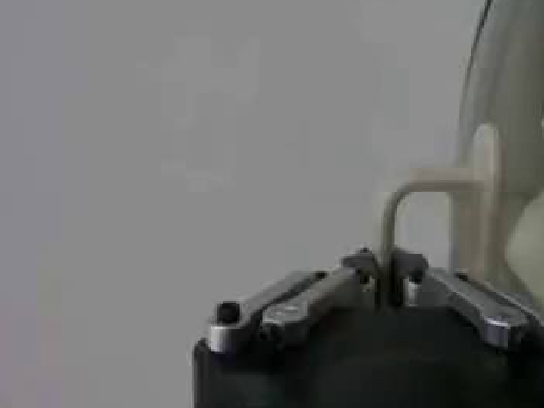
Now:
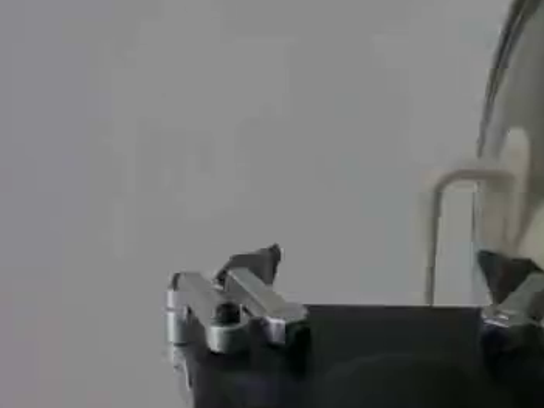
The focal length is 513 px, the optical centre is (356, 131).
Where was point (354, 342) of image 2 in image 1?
on the gripper
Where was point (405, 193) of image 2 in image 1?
[384, 175]
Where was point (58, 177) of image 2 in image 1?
[5, 171]
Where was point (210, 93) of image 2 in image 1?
[166, 74]
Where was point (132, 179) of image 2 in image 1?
[87, 170]
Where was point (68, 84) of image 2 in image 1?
[9, 68]
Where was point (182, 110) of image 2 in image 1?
[136, 94]
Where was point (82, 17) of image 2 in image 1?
out of view
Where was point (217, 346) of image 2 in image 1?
on the gripper
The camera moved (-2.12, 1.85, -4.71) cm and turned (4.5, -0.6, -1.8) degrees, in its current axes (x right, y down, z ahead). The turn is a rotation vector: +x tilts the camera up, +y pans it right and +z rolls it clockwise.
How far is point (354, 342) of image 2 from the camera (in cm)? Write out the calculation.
Same point in image 1: it moves with the camera, so can't triangulate
Estimated depth ~ 13.1 cm
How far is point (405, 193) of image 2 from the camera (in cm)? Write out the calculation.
Same point in image 1: (384, 175)
Lens distortion: small
Corrected for the turn = (384, 175) rotated by (-4.5, 0.6, 1.8) degrees = (388, 217)
Parallax in y = 217 - 193 = 24 px
Pixels from centre = 217 - 131 = 86 px
Depth = (focal length * move down - pixels from centre * move ahead) / parallax = (513 * 1.85 - 86 * (-4.71)) / 24 = (949.05 - (-405.06)) / 24 = 1354.11 / 24 = 56.4 cm
